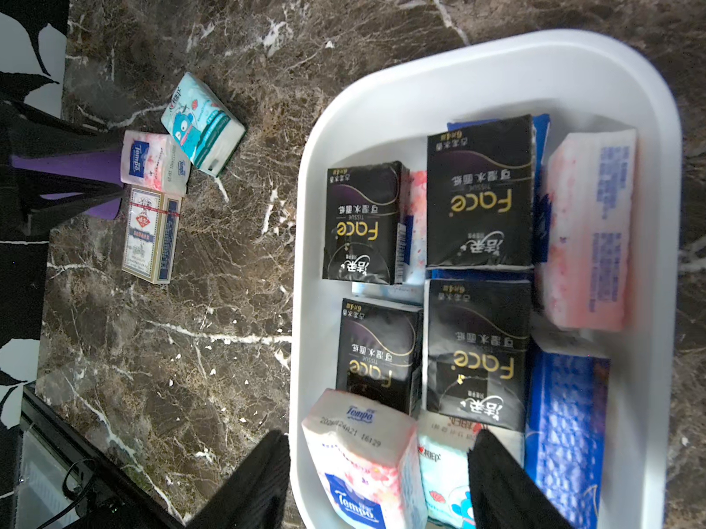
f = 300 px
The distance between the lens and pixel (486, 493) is 7 centimetres.
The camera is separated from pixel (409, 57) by 21 centimetres.
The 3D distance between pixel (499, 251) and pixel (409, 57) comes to 16 centimetres.
